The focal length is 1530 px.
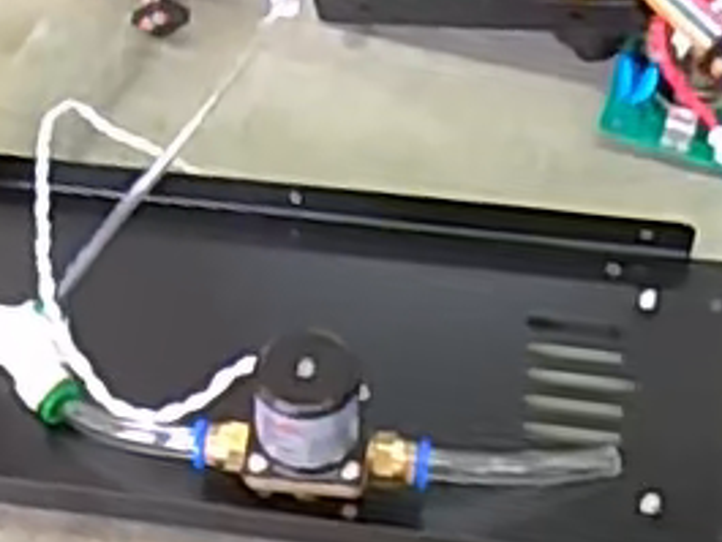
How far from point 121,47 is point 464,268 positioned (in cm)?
17.1

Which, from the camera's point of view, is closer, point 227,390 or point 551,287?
point 227,390

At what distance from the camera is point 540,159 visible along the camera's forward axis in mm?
549

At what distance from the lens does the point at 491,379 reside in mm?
481

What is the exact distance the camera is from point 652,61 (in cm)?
55.8

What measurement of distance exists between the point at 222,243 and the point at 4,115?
121 mm

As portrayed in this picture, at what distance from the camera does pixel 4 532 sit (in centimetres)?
45.0

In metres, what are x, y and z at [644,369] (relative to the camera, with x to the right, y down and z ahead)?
(0.086, 0.030, 0.479)

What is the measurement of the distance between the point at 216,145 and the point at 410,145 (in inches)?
2.77

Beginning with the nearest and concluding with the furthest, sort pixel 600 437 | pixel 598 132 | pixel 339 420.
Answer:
pixel 339 420, pixel 600 437, pixel 598 132

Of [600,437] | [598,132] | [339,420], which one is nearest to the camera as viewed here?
[339,420]

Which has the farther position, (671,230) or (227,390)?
(671,230)

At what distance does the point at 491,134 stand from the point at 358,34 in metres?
0.07

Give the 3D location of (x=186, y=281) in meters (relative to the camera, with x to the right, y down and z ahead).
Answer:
(-0.055, 0.003, 0.479)

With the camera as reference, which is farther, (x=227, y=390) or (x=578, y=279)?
(x=578, y=279)

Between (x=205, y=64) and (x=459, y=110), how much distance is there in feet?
0.32

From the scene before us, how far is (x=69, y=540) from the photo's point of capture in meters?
0.45

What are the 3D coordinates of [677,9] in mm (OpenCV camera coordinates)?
(109, -91, 532)

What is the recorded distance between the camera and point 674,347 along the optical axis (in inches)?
19.05

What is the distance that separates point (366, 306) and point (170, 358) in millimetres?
69

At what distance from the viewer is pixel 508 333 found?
1.612 feet

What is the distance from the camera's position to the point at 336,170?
0.55m

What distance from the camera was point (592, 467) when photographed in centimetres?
45.8
